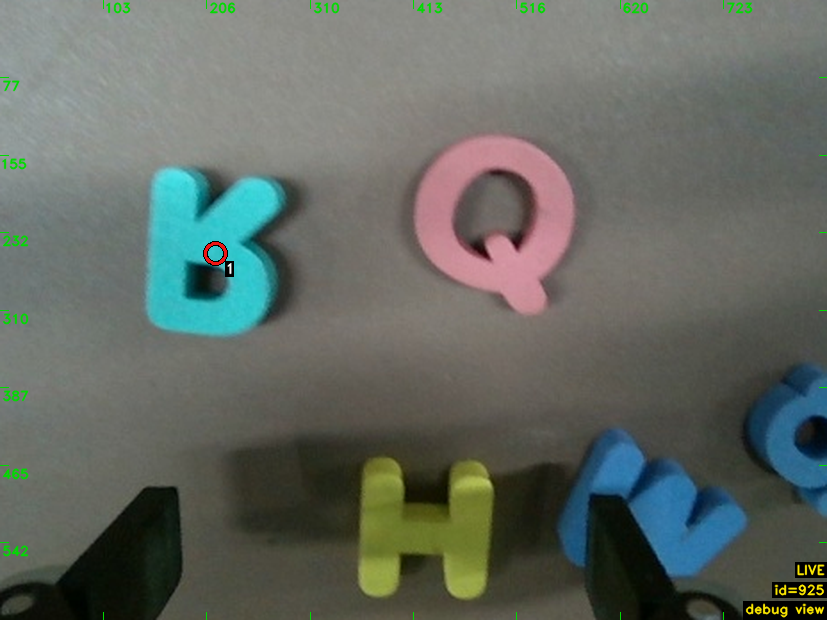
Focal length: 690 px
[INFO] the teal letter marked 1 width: 1.0 in
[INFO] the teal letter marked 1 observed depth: 5.5 in
